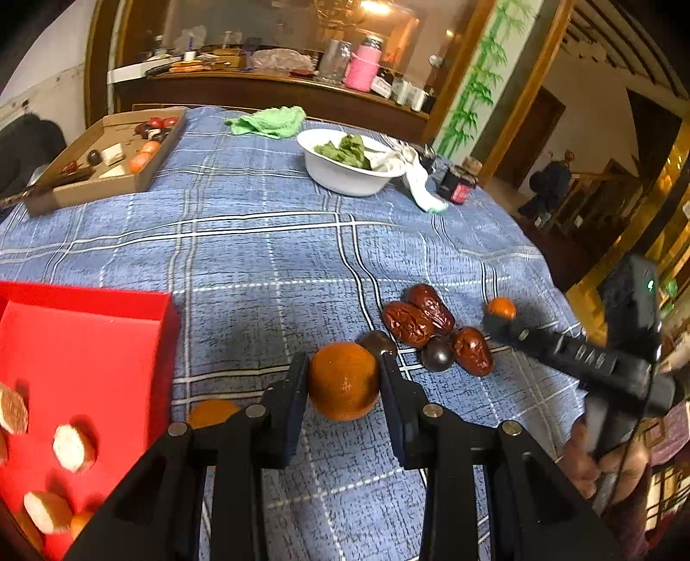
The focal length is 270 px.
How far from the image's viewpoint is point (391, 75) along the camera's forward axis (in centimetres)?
66.6

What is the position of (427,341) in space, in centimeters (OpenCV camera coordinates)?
(6.3, 3.9, 19.2)

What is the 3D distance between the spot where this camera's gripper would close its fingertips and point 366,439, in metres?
0.065

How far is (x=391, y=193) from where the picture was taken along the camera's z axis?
1.210ft

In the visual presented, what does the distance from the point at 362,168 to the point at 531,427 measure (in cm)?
35.8

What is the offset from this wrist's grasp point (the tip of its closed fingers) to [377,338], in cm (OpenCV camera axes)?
(2.3, -0.2, 4.9)

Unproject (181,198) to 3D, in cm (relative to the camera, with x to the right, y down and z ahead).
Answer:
(-17.6, -9.9, 23.6)

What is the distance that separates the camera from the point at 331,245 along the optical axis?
0.837ft

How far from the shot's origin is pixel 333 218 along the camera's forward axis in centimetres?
26.2

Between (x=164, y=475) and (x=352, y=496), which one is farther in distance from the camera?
(x=352, y=496)

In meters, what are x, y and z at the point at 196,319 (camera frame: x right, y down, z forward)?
(-0.107, 0.021, 0.169)

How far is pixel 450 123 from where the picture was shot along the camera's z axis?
763 millimetres

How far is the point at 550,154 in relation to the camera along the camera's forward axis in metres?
3.095

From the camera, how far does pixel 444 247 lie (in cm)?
26.6

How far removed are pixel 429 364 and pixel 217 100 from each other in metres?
0.868

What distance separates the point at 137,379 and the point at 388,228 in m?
0.255

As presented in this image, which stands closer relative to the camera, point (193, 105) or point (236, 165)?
point (236, 165)

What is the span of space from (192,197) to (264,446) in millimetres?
271

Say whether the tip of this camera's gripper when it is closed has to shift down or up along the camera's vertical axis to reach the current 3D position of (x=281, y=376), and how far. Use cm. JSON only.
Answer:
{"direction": "down", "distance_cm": 2.1}

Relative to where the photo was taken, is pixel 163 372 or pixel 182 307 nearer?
pixel 163 372

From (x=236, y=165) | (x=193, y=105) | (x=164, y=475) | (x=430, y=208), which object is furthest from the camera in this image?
(x=193, y=105)

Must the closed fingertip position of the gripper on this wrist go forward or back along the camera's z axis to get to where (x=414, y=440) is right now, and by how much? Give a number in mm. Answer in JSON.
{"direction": "back", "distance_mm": 64}

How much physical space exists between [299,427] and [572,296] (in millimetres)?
2265

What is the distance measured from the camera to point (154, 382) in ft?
0.345

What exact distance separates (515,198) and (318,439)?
14.359 ft

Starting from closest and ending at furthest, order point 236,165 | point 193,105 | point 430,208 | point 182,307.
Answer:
point 182,307, point 236,165, point 430,208, point 193,105

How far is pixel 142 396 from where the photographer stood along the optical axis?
0.120 meters
